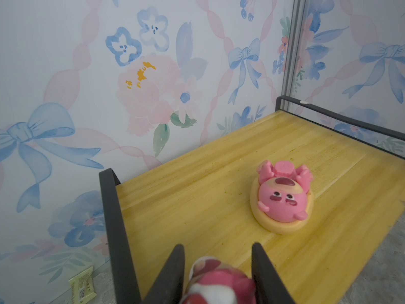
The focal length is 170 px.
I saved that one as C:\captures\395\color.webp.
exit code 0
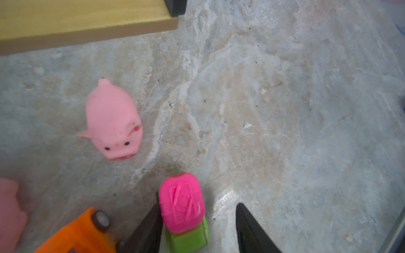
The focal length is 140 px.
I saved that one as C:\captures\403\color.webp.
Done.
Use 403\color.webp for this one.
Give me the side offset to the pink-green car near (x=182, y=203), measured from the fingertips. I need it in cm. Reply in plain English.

Should be 0.9 cm to the left.

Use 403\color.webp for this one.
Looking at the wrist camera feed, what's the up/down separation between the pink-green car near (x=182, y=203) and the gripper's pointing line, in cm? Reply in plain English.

Moving 1.7 cm up aligns it.

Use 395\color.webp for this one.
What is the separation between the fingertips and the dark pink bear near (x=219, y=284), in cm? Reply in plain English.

About 2.8 cm straight-line.

